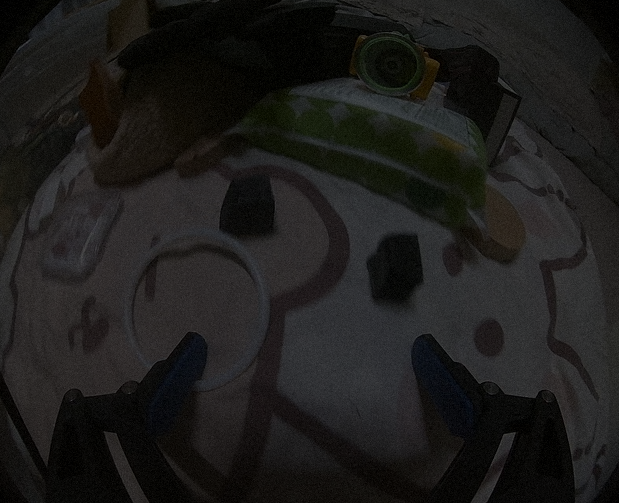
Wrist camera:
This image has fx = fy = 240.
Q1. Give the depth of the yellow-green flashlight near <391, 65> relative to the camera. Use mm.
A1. About 126mm.

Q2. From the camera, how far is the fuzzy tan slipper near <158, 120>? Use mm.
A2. About 130mm.

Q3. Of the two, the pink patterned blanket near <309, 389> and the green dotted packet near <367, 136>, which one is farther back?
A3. The green dotted packet.

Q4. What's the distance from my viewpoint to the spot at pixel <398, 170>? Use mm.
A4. About 135mm.

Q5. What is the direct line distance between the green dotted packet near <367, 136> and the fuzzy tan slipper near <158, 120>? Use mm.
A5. About 143mm.

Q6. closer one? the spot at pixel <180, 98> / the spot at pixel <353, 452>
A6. The spot at pixel <353, 452>.

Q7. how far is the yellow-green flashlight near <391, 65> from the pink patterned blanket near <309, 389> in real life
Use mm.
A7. About 201mm.

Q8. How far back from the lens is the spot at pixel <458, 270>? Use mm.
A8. About 131mm.

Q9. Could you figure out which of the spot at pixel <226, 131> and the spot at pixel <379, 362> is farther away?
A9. The spot at pixel <226, 131>.

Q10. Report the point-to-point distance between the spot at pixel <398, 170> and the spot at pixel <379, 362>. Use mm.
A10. About 108mm.

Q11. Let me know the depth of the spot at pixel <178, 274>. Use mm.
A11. About 118mm.

